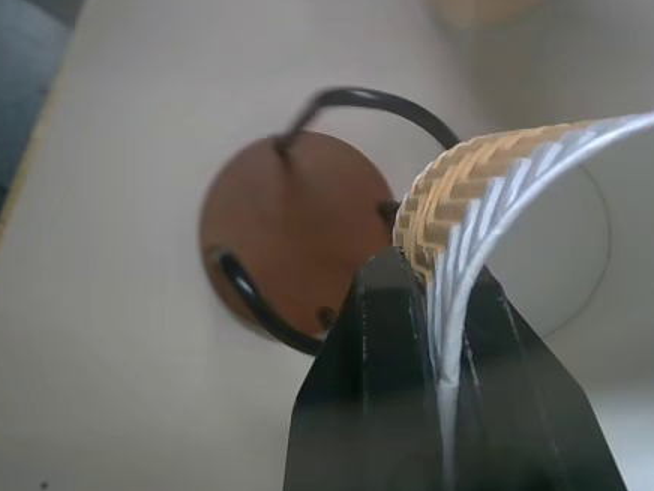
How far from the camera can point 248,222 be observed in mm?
299

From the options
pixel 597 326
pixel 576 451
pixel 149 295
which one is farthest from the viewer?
pixel 149 295

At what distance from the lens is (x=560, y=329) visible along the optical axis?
144 millimetres

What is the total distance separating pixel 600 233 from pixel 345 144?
0.620 feet

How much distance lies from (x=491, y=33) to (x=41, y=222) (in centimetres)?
25.9

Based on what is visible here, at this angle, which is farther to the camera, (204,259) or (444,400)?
(204,259)

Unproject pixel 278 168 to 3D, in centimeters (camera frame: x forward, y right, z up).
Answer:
(30.1, -2.4, 3.9)

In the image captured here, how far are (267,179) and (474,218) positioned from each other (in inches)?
9.32

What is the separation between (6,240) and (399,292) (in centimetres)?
26.4

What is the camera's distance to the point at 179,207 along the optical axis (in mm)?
295

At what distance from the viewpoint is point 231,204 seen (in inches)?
11.74

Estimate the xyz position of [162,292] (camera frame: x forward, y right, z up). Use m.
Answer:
(0.294, -0.079, -0.022)

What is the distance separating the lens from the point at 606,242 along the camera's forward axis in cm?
13.5

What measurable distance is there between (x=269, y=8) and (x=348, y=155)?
0.290 feet

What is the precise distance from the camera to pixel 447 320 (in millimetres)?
68

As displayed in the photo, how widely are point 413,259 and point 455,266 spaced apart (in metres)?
0.01

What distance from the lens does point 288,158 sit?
0.30 metres

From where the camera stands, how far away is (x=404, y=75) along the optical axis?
0.32 meters

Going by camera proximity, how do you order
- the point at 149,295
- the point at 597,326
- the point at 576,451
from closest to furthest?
1. the point at 576,451
2. the point at 597,326
3. the point at 149,295

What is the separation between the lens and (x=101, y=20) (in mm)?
291

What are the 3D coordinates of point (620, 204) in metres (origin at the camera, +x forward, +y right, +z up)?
(0.127, 0.064, 0.009)

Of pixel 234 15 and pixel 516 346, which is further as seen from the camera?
pixel 234 15

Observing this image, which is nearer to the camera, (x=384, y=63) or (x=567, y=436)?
(x=567, y=436)
